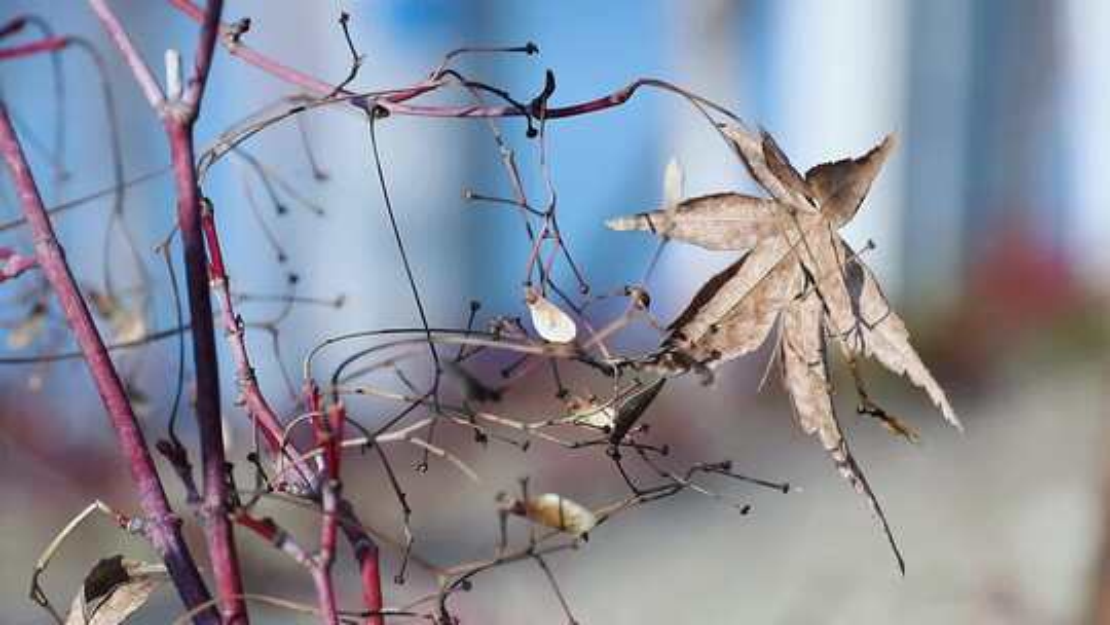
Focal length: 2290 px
- the curled dry leaf at (790, 286) major axis length: 0.078 m.
- width (the curled dry leaf at (790, 286)): 0.053 m.
- the seed pod at (558, 515) len: 0.013 m.
- the curled dry leaf at (790, 286) depth value: 0.382 m.
- real distance the curled dry leaf at (790, 286) to the seed pod at (558, 515): 0.059 m.
